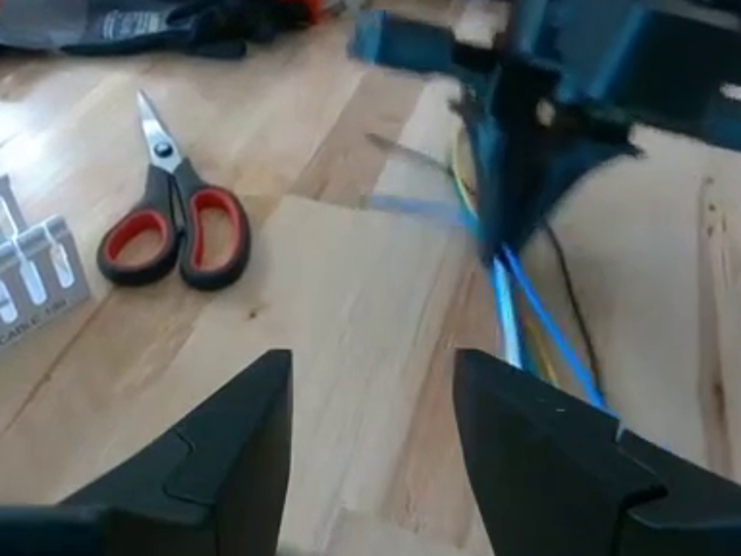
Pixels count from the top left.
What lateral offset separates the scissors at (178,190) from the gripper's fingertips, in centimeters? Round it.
8 to the left

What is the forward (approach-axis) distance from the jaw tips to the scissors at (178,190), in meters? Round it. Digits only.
0.24

